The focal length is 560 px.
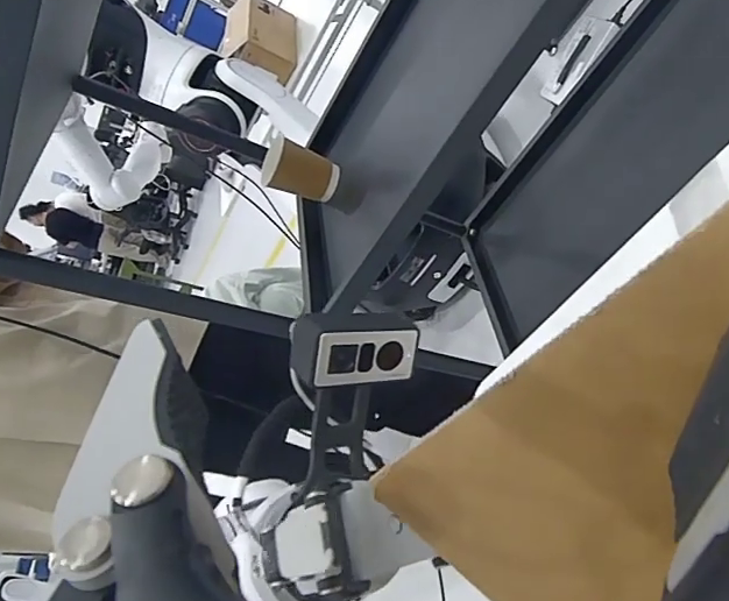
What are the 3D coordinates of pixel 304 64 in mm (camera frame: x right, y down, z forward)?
(-170, -612, 1514)

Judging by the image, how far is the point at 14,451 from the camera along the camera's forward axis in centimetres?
71.2

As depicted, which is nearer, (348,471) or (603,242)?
(348,471)

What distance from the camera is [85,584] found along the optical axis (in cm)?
8.4

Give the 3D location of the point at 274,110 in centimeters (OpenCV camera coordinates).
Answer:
(-20.8, -41.2, 129.2)

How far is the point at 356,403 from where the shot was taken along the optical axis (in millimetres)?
337

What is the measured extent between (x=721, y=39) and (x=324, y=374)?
644 millimetres

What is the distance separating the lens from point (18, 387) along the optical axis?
2.326ft

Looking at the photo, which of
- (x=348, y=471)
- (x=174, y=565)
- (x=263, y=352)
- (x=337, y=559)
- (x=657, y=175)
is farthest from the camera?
(x=263, y=352)

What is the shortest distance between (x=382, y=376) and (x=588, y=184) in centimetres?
54.9

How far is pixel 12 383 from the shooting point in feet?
2.326

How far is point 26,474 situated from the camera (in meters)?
0.724

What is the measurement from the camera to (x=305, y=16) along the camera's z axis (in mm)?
1624

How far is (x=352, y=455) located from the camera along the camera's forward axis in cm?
33.9

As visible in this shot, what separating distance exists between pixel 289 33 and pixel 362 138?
1.088 m

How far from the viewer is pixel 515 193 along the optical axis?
2.890 ft

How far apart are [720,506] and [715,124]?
2.192 ft

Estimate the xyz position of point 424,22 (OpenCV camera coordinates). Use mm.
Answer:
(63, -320, 640)

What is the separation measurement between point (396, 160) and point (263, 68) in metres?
1.100

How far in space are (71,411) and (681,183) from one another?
764 millimetres

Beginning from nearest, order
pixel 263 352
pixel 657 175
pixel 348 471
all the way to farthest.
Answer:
pixel 348 471 → pixel 657 175 → pixel 263 352

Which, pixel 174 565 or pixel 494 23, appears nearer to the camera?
pixel 174 565

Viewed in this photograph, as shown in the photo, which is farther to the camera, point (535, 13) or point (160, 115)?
point (160, 115)
